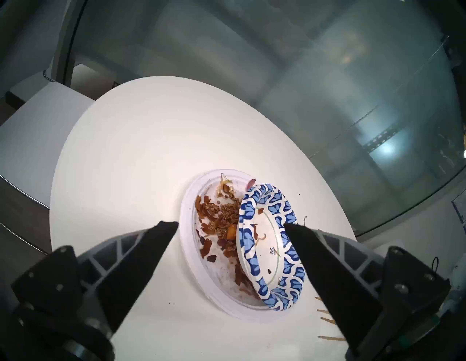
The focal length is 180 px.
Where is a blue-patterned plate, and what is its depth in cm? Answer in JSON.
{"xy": [269, 260], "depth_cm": 29.3}
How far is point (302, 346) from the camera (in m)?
0.237
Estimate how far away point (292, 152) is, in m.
0.726
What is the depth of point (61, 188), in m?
0.169
